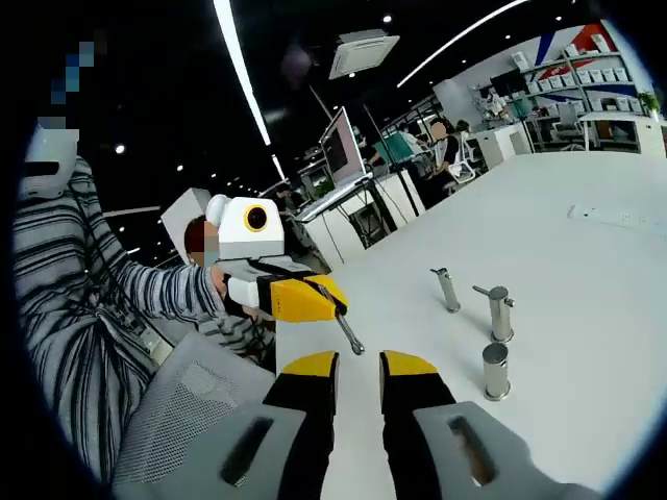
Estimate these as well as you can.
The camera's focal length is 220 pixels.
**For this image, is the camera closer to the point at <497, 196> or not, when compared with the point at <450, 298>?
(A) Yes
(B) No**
B

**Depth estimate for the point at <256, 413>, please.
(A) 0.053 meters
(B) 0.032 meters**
A

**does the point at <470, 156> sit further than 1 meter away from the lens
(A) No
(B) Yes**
B

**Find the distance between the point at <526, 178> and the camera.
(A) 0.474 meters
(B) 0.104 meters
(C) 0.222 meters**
A

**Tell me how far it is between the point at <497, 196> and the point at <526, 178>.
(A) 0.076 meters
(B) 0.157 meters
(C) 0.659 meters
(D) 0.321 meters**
B

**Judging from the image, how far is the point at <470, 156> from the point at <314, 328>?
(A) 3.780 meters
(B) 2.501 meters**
A

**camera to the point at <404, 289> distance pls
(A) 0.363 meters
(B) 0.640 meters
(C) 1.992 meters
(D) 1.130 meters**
A

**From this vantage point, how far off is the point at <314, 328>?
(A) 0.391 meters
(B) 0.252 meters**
A

